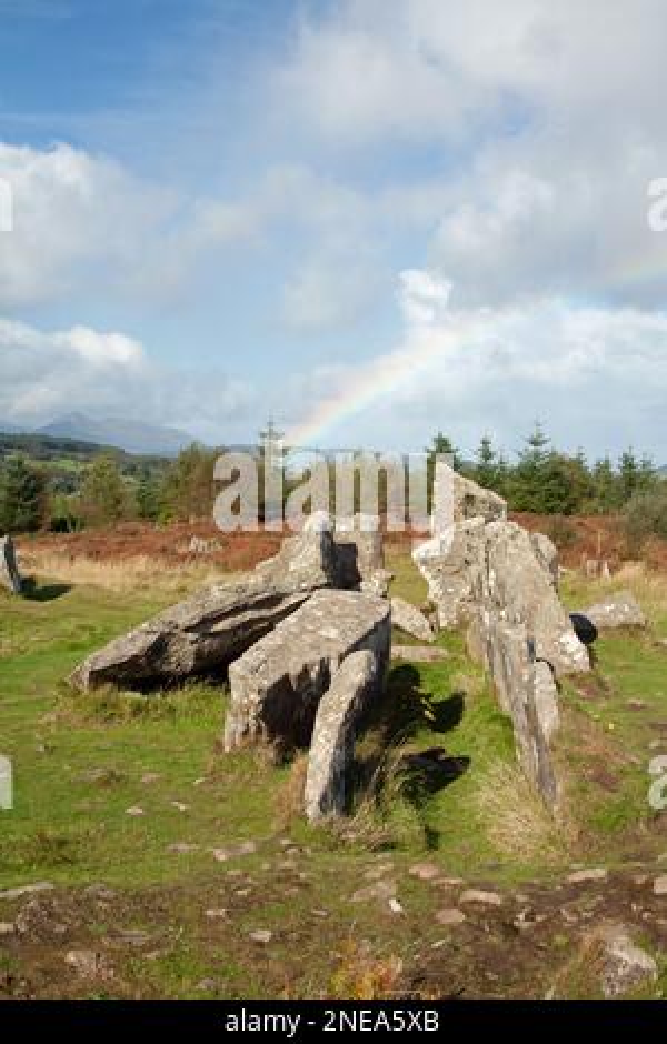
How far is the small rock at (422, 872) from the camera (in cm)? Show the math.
Opposite edges: (408, 872), (440, 872)
Real size ≈ 24.7 cm
Apparent size = 440 - 408 = 32 px
Focal length ≈ 1050 px
Distance from the camera = focal length · real size / apparent size = 1050 · 24.7 / 32 = 810.5 cm
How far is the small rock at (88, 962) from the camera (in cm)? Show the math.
Opposite edges: (64, 962), (112, 968)
Real size ≈ 30.5 cm
Apparent size = √((112 - 64)² + (968 - 962)²) = 48 px
Distance from the camera = focal length · real size / apparent size = 1050 · 30.5 / 48 = 667.2 cm
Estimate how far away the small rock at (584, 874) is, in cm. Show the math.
Opposite edges: (566, 877), (607, 873)
Real size ≈ 31.2 cm
Apparent size = √((607 - 566)² + (877 - 873)²) = 41 px
Distance from the camera = focal length · real size / apparent size = 1050 · 31.2 / 41 = 799.0 cm
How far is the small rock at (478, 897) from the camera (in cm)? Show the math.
Opposite edges: (460, 895), (502, 899)
Real size ≈ 30.7 cm
Apparent size = √((502 - 460)² + (899 - 895)²) = 42 px
Distance from the camera = focal length · real size / apparent size = 1050 · 30.7 / 42 = 767.5 cm
